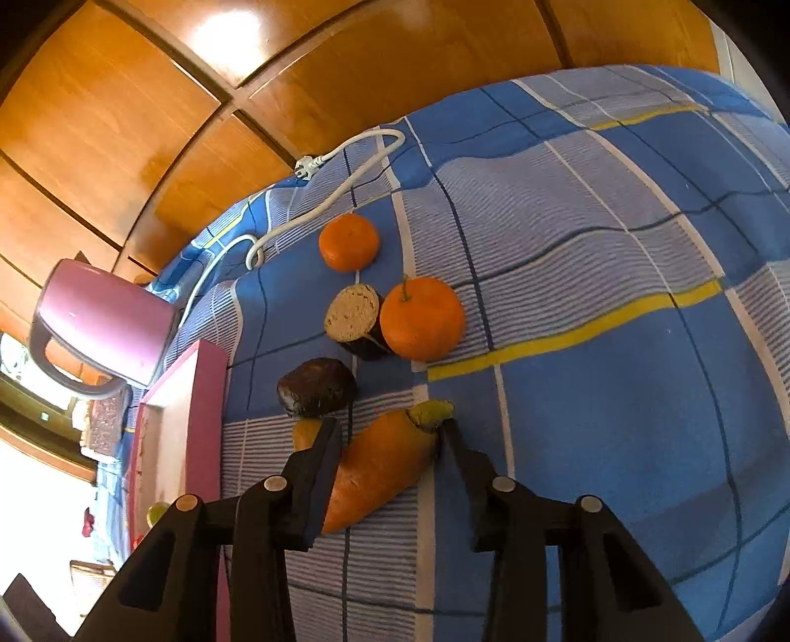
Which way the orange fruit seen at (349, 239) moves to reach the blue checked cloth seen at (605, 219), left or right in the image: right.
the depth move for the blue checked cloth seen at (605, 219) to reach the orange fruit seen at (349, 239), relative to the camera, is farther
